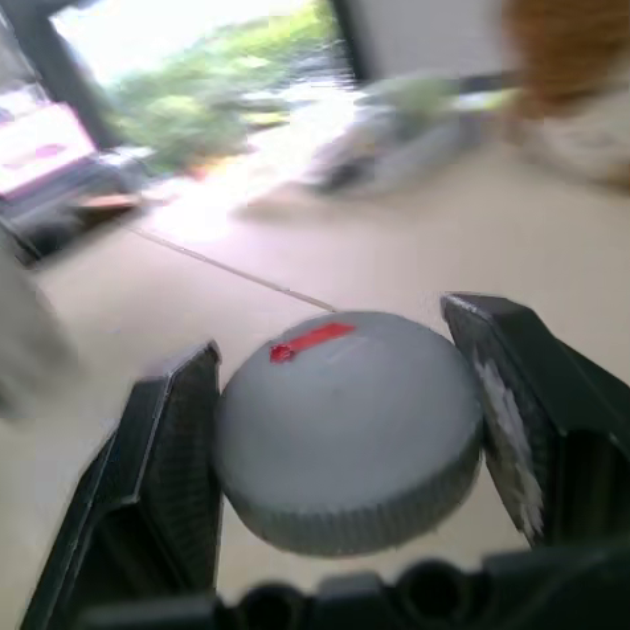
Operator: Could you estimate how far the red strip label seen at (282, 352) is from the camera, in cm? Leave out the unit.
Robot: 9.8
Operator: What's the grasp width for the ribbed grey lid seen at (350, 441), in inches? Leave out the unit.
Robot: 1.6
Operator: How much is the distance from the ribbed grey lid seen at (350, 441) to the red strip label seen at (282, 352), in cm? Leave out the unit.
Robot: 2.6
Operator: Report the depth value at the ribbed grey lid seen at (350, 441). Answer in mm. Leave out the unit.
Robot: 77
